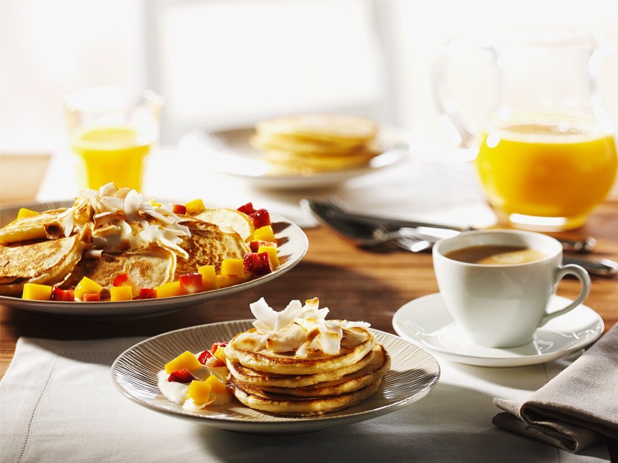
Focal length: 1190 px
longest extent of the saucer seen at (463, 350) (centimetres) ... 15.6
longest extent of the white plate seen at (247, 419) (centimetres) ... 20.8
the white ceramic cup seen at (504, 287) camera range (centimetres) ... 88.0
